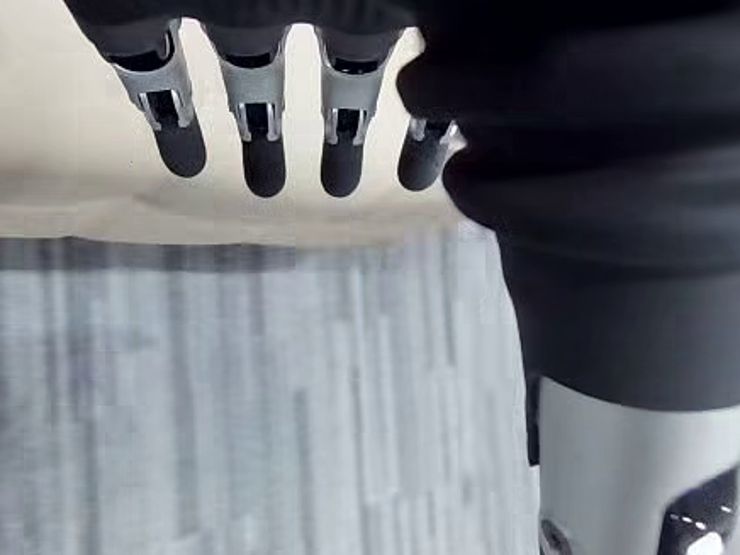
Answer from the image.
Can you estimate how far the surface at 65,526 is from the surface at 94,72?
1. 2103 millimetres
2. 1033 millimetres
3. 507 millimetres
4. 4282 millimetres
3
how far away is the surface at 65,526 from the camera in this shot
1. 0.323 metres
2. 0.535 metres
2
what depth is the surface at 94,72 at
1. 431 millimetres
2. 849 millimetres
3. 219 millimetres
3
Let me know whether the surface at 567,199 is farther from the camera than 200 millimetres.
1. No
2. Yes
1
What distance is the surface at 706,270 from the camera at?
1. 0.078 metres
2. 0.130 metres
1
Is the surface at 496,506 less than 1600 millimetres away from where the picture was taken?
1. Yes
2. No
1
